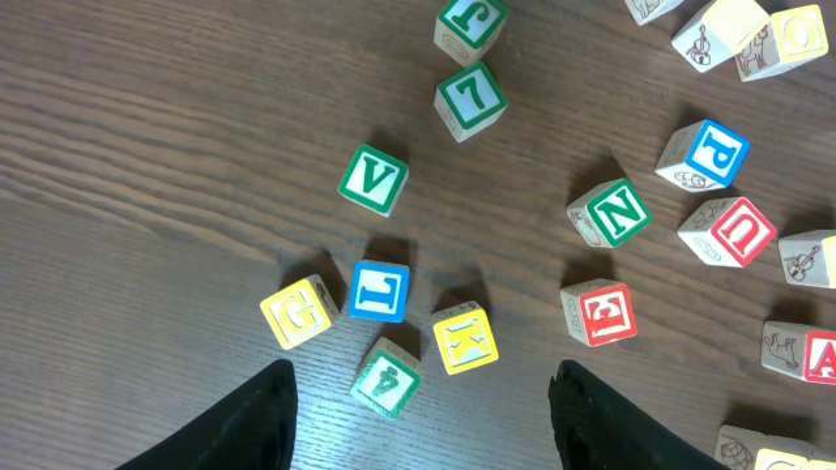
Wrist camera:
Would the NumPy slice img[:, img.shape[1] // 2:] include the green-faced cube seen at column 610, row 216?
yes
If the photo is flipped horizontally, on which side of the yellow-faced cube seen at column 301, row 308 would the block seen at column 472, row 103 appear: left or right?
left
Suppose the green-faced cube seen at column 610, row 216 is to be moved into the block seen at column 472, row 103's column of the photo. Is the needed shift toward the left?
yes
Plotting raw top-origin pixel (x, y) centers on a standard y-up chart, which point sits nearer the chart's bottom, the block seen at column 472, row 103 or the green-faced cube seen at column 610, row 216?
the block
